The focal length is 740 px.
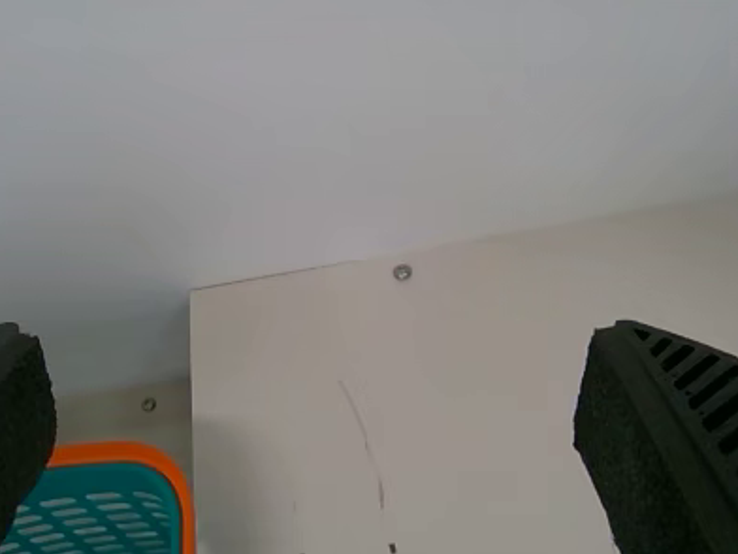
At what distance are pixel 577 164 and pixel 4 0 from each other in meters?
0.377

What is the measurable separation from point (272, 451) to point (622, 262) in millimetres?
301

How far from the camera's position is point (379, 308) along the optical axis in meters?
0.570

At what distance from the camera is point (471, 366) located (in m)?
0.536

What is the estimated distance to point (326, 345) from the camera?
557 millimetres

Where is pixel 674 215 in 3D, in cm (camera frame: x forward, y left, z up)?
(58.8, -24.5, 4.9)

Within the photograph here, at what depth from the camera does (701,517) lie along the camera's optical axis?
0.254 feet

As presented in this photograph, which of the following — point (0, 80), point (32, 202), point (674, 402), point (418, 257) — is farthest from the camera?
point (418, 257)

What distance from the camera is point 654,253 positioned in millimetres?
571

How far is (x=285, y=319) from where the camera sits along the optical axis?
22.58 inches

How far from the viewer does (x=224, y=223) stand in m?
0.534

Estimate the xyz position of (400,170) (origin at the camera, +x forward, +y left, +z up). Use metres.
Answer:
(0.514, -0.022, 0.074)

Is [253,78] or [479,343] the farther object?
[479,343]

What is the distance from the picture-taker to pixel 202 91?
432mm

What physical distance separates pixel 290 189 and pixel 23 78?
182 mm

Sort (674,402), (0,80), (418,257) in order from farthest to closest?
(418,257)
(0,80)
(674,402)

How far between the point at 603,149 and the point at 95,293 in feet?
1.319

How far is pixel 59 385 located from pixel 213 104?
0.377 metres

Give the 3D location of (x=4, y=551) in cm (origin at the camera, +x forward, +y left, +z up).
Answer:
(55.6, 27.9, -21.0)

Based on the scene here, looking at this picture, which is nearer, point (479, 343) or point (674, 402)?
point (674, 402)

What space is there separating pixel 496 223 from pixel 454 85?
0.151 metres

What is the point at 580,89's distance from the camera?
47.2cm
